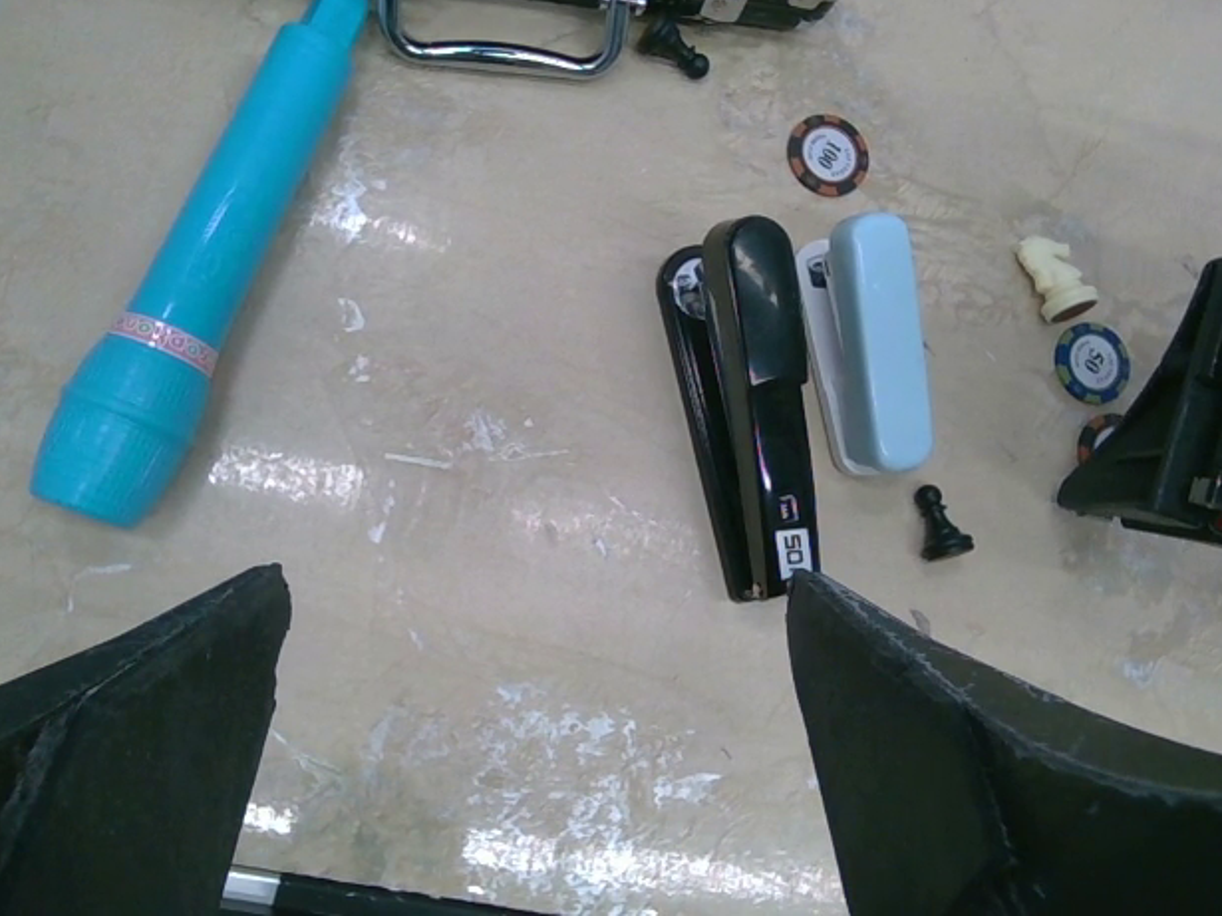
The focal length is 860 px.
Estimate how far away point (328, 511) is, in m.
0.333
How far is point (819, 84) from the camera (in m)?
0.401
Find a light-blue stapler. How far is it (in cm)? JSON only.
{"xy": [877, 340], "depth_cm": 33.6}
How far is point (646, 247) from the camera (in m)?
0.373
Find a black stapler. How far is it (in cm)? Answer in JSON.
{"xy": [754, 430], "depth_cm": 31.6}
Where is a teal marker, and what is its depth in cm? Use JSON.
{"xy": [205, 261], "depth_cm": 30.4}
